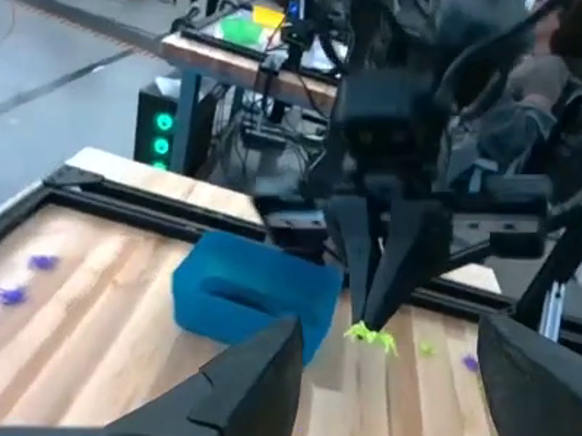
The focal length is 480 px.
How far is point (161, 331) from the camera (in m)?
0.538
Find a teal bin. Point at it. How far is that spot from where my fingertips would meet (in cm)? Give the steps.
Where the fingertips would meet: pixel (396, 337), depth ~ 11.0 cm
Teal bin: pixel (243, 284), depth ~ 62.8 cm
Forward = object depth - fingertip depth = 62.8 - 11.0 = 51.8 cm
Right of the fingertips ~ -15.4 cm
Down from the fingertips ~ 2.1 cm
Straight-line distance = sqrt(forward**2 + right**2 + down**2) = sqrt(51.8**2 + (-15.4)**2 + 2.1**2) = 54.1 cm
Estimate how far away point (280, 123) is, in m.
2.793
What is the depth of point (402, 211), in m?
0.262
